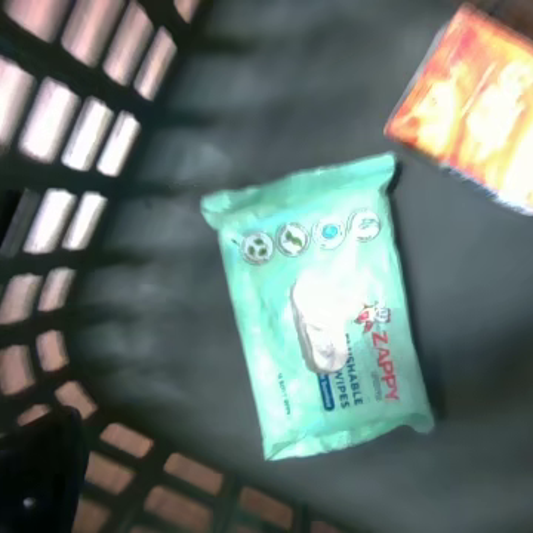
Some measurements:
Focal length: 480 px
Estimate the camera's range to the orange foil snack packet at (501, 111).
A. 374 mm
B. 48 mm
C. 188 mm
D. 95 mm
C

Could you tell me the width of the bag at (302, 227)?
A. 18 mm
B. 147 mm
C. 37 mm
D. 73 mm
D

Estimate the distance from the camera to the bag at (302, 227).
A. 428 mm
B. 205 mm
B

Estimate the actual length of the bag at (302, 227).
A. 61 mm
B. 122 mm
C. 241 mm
B

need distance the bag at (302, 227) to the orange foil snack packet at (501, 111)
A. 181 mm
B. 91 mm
B

